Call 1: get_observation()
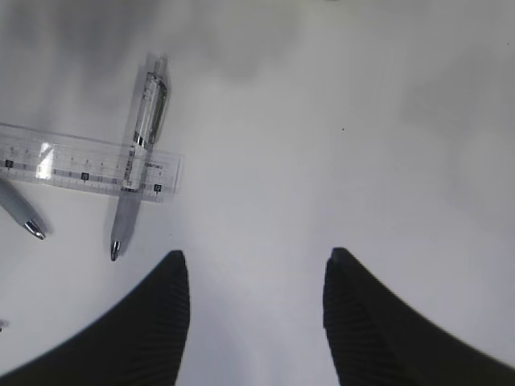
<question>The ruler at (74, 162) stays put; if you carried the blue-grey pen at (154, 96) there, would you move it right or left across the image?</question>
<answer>Left.</answer>
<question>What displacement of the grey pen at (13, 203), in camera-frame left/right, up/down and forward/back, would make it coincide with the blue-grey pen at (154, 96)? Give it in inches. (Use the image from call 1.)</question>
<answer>3.9 inches right; 2.9 inches up; 0.0 inches forward.</answer>
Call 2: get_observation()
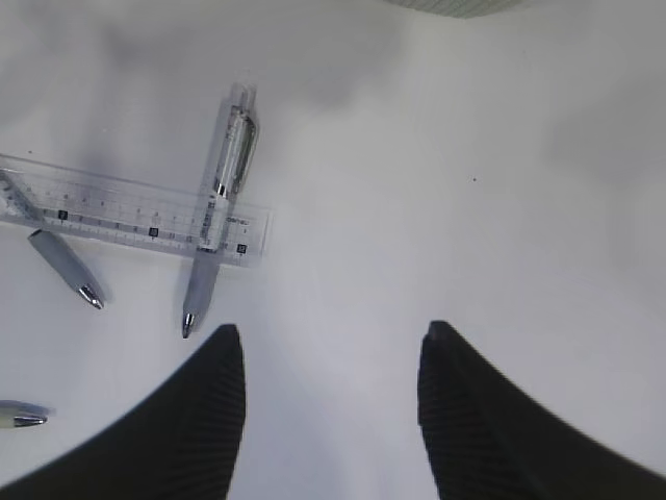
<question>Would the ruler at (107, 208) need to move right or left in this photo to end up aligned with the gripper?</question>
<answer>Right.</answer>
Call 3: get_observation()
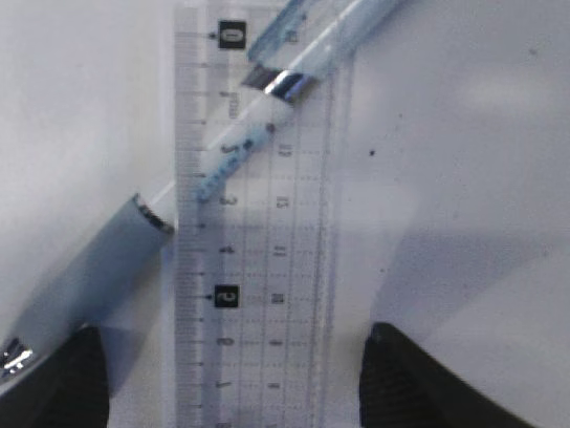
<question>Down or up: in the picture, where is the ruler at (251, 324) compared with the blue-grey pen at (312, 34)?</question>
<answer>Down.</answer>
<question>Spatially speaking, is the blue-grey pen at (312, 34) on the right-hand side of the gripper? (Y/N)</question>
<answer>Y.</answer>
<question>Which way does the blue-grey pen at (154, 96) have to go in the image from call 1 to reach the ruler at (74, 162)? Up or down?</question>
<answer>Down.</answer>
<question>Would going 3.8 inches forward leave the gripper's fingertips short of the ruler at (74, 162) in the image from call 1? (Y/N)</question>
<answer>Y.</answer>
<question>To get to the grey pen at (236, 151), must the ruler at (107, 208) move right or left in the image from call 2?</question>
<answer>Right.</answer>
